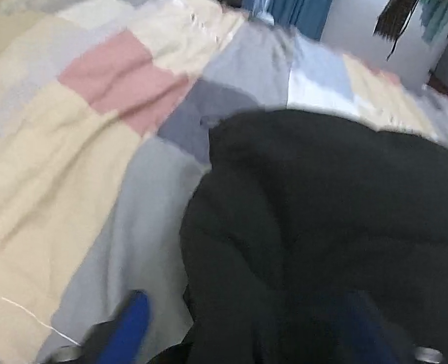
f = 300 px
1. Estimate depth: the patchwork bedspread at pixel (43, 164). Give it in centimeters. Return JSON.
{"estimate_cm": 27.7}
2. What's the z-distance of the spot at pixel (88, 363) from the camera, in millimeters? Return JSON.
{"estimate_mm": 64}
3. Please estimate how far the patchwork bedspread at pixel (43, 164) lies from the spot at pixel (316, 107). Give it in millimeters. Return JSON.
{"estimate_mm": 457}
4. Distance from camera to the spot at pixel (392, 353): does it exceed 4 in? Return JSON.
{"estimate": false}
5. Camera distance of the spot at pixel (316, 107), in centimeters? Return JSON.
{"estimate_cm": 53.7}
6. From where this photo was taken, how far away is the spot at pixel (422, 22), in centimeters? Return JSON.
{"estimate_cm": 134.5}
